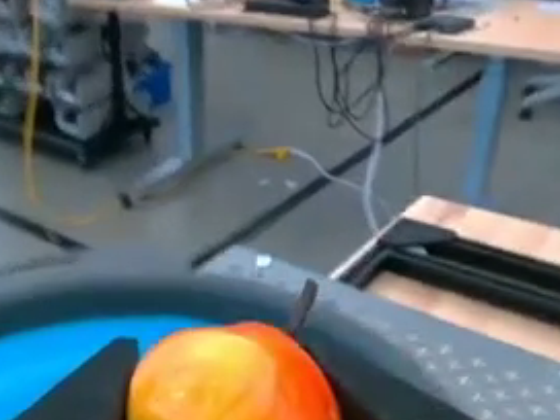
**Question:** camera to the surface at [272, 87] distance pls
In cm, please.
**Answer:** Estimated at 359.6 centimetres.

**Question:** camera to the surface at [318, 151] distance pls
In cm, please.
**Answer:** Estimated at 287.3 centimetres.

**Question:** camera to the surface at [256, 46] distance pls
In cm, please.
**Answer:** Estimated at 422.5 centimetres.

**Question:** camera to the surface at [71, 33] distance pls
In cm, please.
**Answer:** Estimated at 274.2 centimetres.

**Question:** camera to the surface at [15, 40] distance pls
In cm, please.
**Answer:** Estimated at 284.2 centimetres.

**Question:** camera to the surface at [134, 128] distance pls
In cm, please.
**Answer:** Estimated at 299.0 centimetres.

